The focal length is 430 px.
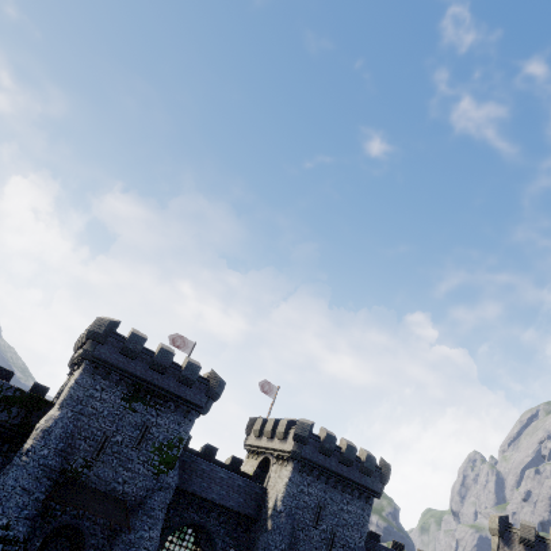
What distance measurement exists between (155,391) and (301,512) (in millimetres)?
16772

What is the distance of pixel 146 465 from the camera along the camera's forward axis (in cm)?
3387

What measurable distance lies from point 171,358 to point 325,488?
742 inches

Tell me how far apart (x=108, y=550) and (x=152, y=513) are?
333 centimetres

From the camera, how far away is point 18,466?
29774 mm

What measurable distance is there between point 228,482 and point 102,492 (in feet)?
37.0

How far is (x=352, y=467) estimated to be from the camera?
41.9 meters

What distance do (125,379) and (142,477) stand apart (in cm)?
723

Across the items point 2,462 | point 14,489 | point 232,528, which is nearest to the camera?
point 14,489

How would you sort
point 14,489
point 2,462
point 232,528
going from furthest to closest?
1. point 232,528
2. point 2,462
3. point 14,489

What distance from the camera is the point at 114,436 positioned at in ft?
109

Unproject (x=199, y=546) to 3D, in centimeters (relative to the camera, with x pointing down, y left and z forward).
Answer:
(2389, 663, 4011)

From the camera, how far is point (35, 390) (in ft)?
123

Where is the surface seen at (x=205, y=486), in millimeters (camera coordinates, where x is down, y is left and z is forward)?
(17871, 5911, 38211)

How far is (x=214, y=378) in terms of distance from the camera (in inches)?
1468

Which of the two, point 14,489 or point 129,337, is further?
point 129,337

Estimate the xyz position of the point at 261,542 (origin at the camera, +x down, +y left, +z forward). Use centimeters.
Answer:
(2193, 103, 3718)

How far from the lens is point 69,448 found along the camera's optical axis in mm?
31723

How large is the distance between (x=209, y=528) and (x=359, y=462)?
48.2 ft

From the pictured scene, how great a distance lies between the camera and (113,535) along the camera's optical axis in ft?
104

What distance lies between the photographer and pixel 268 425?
44.8m

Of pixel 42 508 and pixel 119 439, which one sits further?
pixel 119 439

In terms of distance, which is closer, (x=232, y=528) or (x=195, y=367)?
(x=195, y=367)
